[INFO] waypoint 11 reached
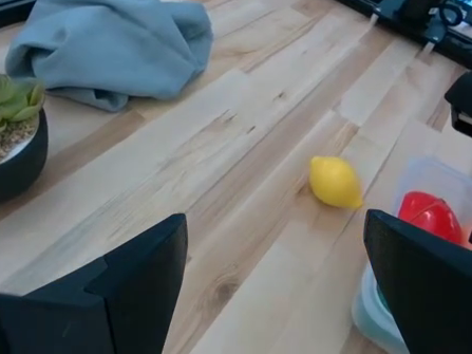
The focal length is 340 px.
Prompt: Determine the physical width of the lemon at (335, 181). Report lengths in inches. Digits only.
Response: 1.9

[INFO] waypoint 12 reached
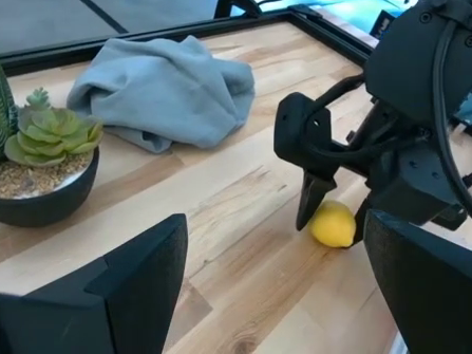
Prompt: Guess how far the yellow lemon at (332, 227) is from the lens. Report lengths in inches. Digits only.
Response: 13.0

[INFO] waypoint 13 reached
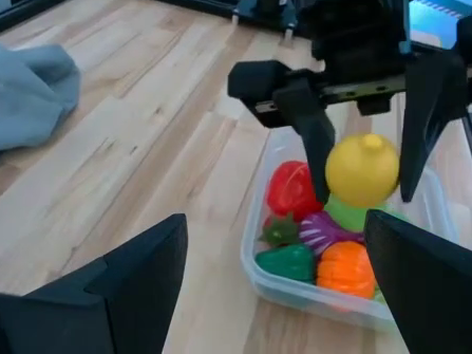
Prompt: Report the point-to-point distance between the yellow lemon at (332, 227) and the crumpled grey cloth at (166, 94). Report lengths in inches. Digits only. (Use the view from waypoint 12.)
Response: 8.8

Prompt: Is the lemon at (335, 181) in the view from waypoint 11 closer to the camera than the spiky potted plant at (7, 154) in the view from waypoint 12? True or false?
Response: false

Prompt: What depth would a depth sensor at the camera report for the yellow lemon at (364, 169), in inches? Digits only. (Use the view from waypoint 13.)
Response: 7.7

